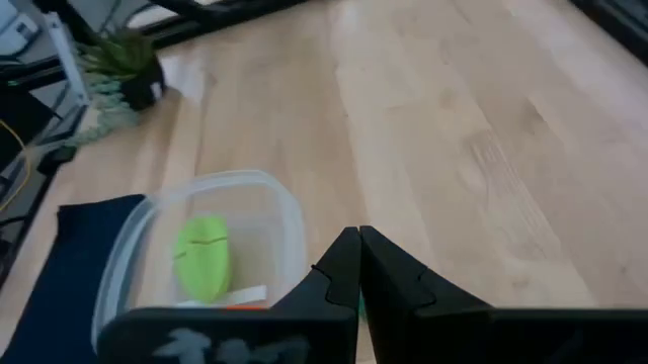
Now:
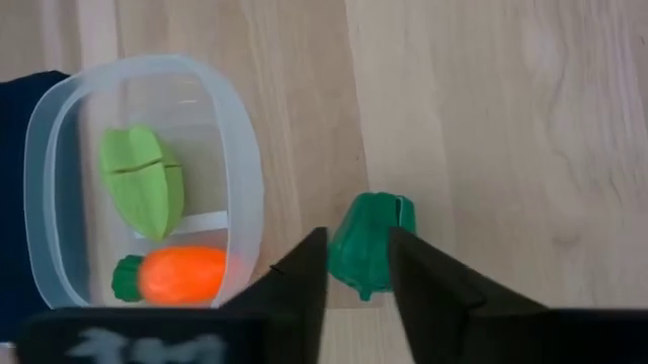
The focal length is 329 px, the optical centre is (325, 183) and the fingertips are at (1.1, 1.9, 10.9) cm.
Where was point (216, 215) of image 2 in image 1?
[255, 290]
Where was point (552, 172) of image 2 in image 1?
[497, 240]
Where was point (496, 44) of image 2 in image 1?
[448, 175]
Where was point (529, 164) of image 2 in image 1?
[482, 237]
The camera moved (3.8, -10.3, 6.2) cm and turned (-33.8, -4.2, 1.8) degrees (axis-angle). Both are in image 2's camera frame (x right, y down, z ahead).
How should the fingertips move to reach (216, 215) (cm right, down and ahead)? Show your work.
Match in image 1: (255, 290)
Lens distortion: small
Without the rotation = (255, 290) rotated by (33.8, 4.2, -1.8) degrees = (281, 92)
Parallax in y = 92 - 215 = -123 px
Pixels from centre = 92 - 183 = -91 px
Depth = (focal length * move down - pixels from centre * move ahead) / parallax = (329 * (-10.3) - (-91) * 6.2) / (-123) = (-3388.7 - (-564.2)) / (-123) = -2824.5 / (-123) = 23.0 cm
Right of the camera = (x - centre x) * depth / focal length = (216 - 325) * 23.0 / 329 = -7.6 cm
Down from the camera = (y - centre y) * depth / focal length = (215 - 183) * 23.0 / 329 = 2.2 cm
From the fingertips = (right, down, depth) - fingertips = (-7.6, 2.2, 23.0) - (1.1, 1.9, 10.9) = (-8.7, 0.3, 12.1) cm
Is that point where the fingertips would close? no
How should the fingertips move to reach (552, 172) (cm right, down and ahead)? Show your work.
Match in image 1: (497, 240)
Lens distortion: small
Without the rotation = (497, 240) rotated by (33.8, 4.2, -1.8) degrees = (545, 28)
Parallax in y = 28 - 172 = -144 px
Pixels from centre = 28 - 183 = -155 px
Depth = (focal length * move down - pixels from centre * move ahead) / parallax = (329 * (-10.3) - (-155) * 6.2) / (-144) = (-3388.7 - (-961)) / (-144) = -2427.7 / (-144) = 16.9 cm
Right of the camera = (x - centre x) * depth / focal length = (552 - 325) * 16.9 / 329 = 11.7 cm
Down from the camera = (y - centre y) * depth / focal length = (172 - 183) * 16.9 / 329 = -0.6 cm
From the fingertips = (right, down, depth) - fingertips = (11.7, -0.6, 16.9) - (1.1, 1.9, 10.9) = (10.6, -2.5, 6.0) cm
Is that point where the fingertips would close? no
